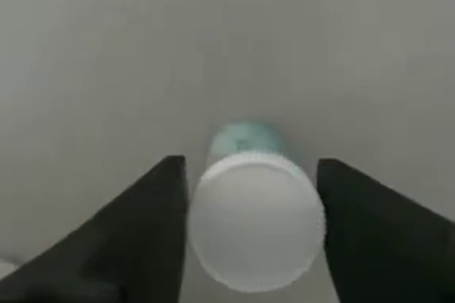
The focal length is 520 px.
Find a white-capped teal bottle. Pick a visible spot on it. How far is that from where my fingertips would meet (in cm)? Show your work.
Where the fingertips would meet: pixel (255, 178), depth ≈ 11.0 cm
White-capped teal bottle: pixel (254, 219), depth ≈ 9.4 cm
Forward = object depth - fingertip depth = 9.4 - 11.0 = -1.6 cm
Right of the fingertips ≈ -0.2 cm
Down from the fingertips ≈ 0.5 cm
Total distance = √(forward² + right² + down²) = √((-1.6)² + (-0.2)² + 0.5²) = 1.7 cm
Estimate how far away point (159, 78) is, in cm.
15.8
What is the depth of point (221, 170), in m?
0.094
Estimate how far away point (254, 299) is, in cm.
15.9
